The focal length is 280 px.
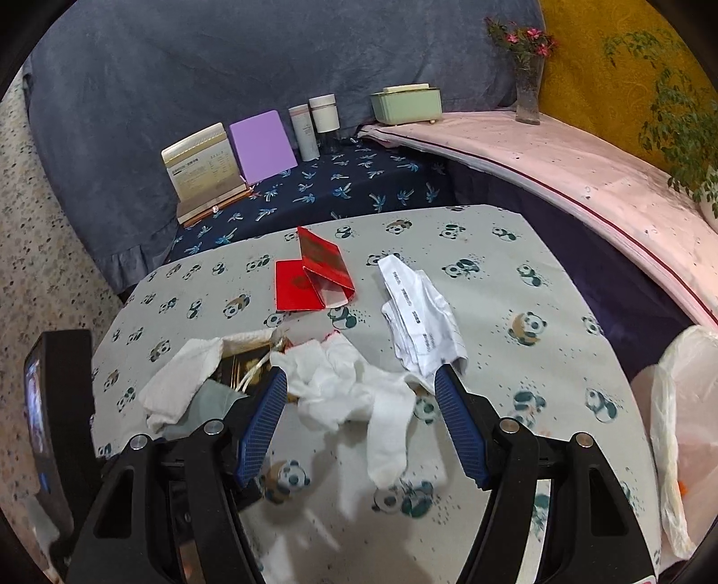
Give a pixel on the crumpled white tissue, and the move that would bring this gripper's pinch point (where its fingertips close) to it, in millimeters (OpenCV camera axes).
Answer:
(355, 395), offset (-4, 16, 21)

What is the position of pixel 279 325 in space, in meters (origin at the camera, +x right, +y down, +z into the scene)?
(-0.078, 0.022, 0.256)

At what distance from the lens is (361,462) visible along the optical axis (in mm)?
155

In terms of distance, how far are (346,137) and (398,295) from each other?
0.812 meters

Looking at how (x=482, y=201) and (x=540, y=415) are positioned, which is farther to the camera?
(x=482, y=201)

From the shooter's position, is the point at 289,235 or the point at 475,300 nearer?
the point at 475,300

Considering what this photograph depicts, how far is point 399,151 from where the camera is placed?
70.3cm

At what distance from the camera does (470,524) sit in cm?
11.2

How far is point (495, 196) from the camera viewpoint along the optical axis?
1.894 ft

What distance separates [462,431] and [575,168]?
55.2cm

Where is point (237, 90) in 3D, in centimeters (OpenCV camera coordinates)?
(-36.7, -62.8, 58.7)

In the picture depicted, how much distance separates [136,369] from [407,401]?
1.042ft

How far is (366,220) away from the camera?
1.194 feet

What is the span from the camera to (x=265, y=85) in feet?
2.005

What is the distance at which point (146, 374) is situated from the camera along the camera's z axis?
240 mm

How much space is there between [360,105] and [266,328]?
83.1cm

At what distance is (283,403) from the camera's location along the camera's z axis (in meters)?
0.108

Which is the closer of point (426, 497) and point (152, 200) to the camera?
point (426, 497)
